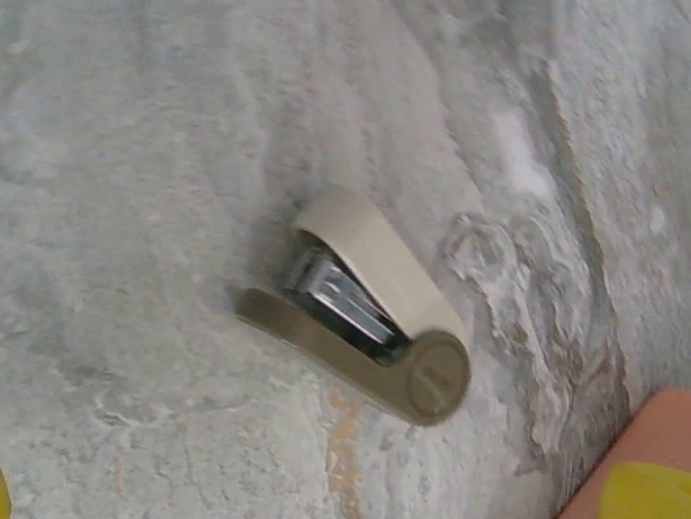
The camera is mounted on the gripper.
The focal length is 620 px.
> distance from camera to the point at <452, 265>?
About 20.0 centimeters.
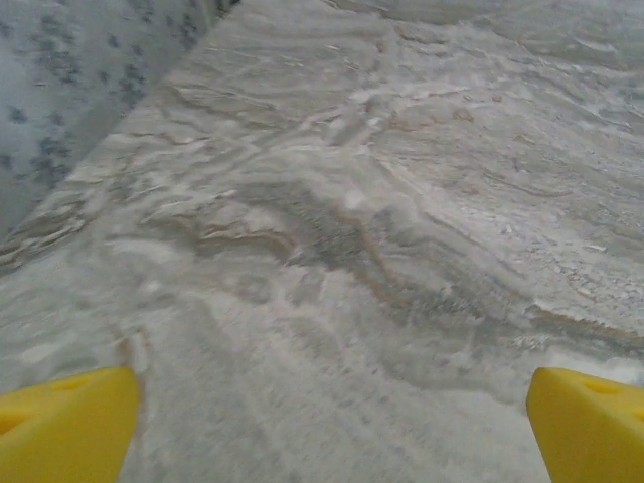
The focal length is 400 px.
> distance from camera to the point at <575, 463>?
About 7.6 centimeters.
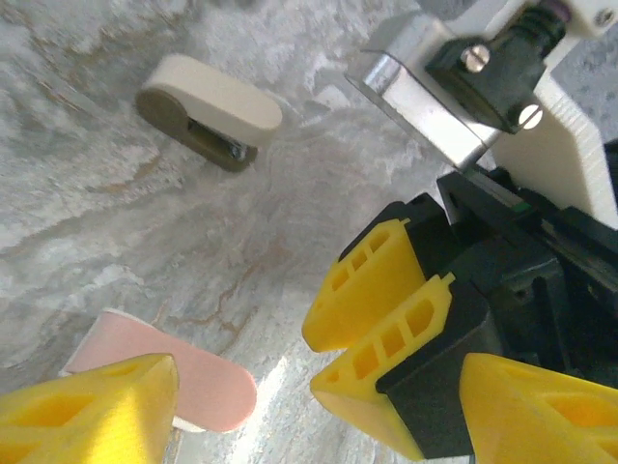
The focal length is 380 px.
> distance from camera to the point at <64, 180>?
About 16.1 centimeters.
